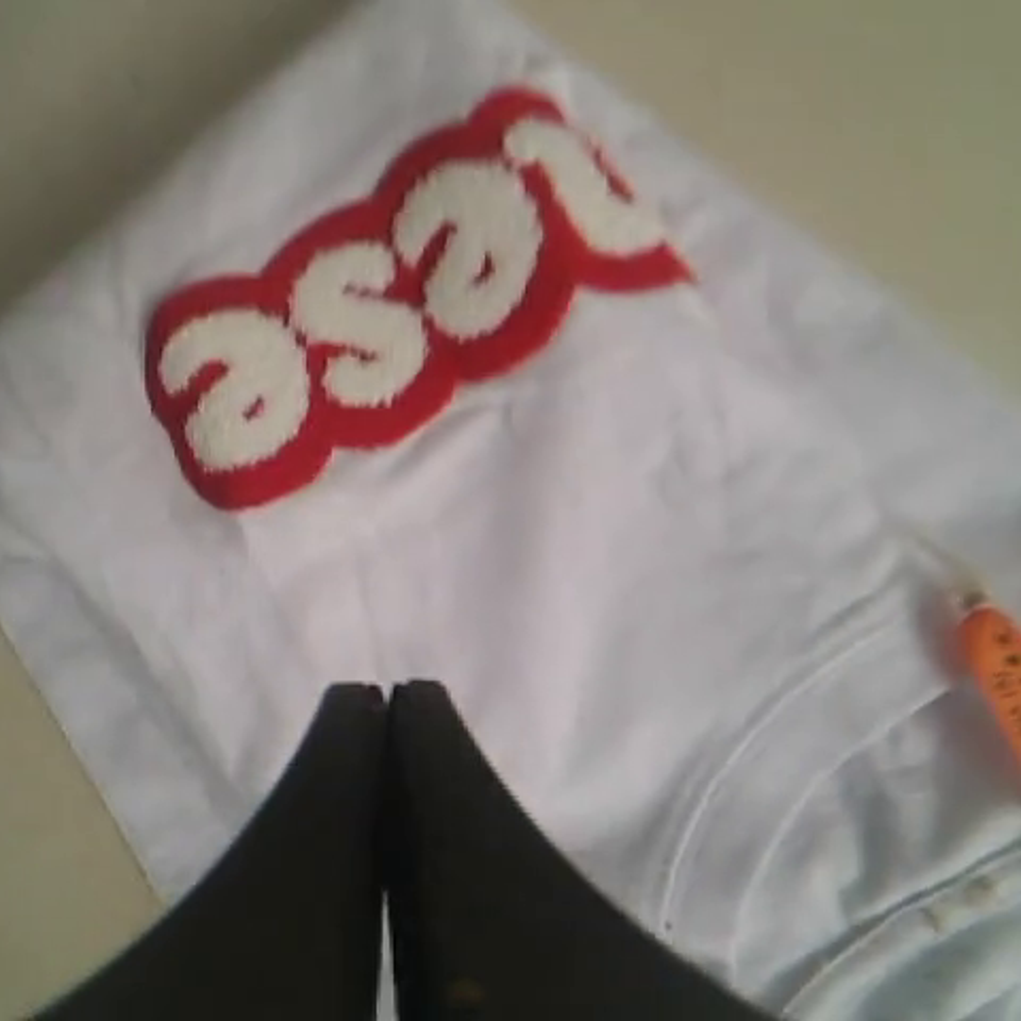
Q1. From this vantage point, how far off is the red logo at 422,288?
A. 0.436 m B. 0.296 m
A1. B

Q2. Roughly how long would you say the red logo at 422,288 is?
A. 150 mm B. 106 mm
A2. A

